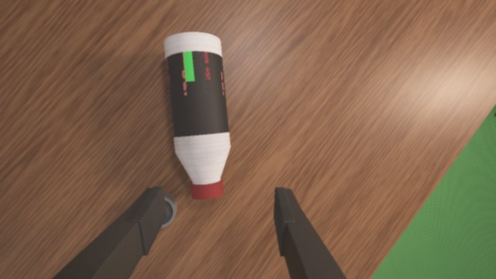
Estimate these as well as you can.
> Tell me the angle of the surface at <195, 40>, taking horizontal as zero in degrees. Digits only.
7
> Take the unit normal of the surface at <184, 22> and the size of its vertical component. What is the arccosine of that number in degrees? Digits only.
0
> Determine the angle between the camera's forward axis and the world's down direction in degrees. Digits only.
10
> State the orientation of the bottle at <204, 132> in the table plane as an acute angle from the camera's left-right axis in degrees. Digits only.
85
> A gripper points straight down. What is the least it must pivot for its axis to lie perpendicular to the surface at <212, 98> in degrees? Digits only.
30
